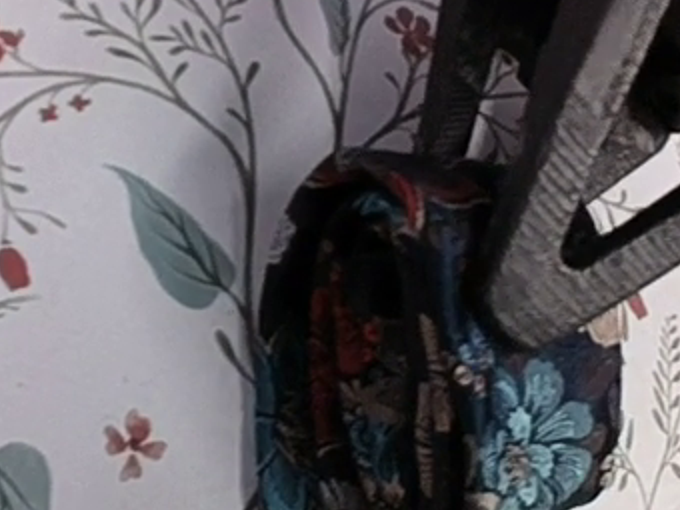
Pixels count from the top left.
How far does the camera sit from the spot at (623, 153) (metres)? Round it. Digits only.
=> 0.15
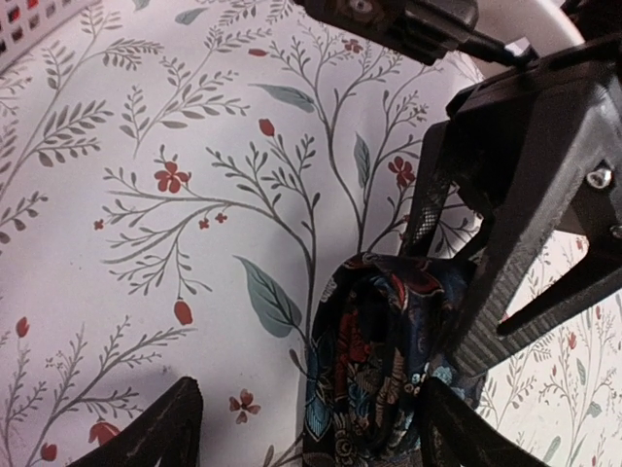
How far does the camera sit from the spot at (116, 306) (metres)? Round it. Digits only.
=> 0.10
